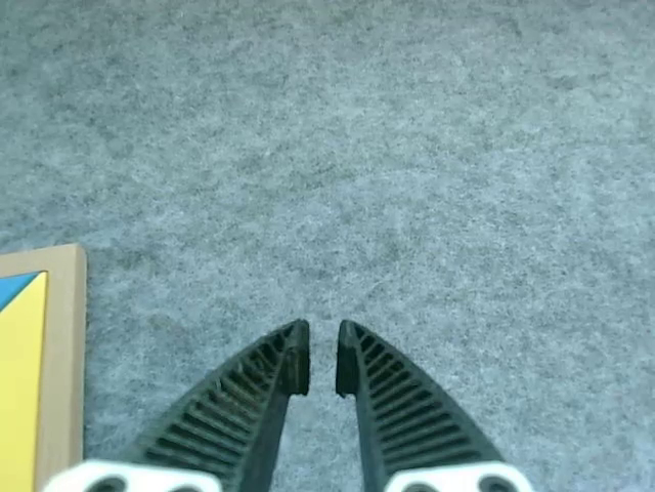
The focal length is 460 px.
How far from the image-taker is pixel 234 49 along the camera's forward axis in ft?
0.753

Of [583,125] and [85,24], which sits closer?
[583,125]

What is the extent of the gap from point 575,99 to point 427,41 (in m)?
0.078

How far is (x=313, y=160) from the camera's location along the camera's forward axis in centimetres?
20.2

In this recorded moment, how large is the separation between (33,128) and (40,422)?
5.11 inches

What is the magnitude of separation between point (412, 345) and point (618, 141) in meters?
0.136

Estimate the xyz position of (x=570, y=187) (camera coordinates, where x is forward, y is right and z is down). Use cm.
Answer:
(19.7, 9.9, -2.5)

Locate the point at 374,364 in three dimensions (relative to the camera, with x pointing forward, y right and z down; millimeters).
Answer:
(107, 8, 27)

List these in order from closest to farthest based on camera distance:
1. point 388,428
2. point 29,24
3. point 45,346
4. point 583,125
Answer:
point 388,428
point 45,346
point 583,125
point 29,24

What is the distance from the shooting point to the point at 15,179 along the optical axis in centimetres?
19.4

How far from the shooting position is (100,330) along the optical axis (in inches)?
6.58

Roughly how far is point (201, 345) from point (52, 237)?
0.077 metres

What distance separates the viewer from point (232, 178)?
19.7 centimetres

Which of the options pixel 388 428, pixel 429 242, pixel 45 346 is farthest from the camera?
pixel 429 242

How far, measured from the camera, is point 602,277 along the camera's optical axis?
7.05 inches

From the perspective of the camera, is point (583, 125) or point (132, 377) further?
point (583, 125)

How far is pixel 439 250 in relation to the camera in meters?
0.183

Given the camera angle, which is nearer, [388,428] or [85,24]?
[388,428]

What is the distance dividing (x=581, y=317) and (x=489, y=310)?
3.4 centimetres

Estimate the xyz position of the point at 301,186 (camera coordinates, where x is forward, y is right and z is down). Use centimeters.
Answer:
(19.6, -1.6, -2.6)

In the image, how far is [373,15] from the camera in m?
0.245

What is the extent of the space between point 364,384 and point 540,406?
90mm

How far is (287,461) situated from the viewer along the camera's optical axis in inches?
5.92
